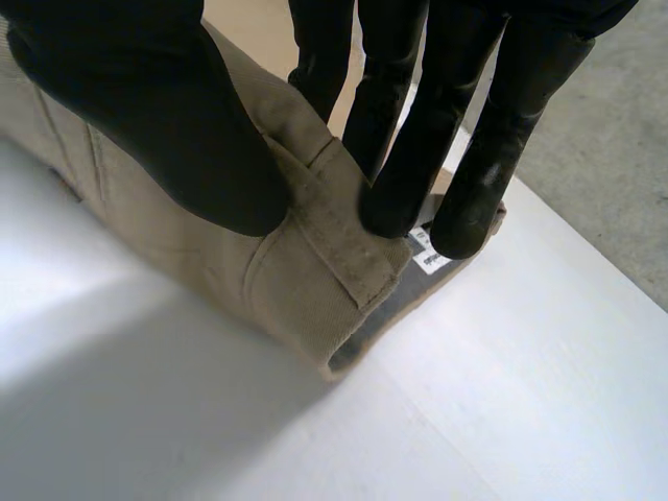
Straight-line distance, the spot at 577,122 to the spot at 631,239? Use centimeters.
Approximately 18.8 cm.
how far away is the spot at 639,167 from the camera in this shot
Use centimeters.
Approximately 56.4 cm.
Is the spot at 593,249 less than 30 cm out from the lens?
No.
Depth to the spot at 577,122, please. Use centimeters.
Approximately 58.6 cm.
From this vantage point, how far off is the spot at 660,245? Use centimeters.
Approximately 57.9 cm.
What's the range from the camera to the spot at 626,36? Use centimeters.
Approximately 53.0 cm.
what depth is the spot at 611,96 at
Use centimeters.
Approximately 55.7 cm.
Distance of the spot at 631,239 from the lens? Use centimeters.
Approximately 59.4 cm.
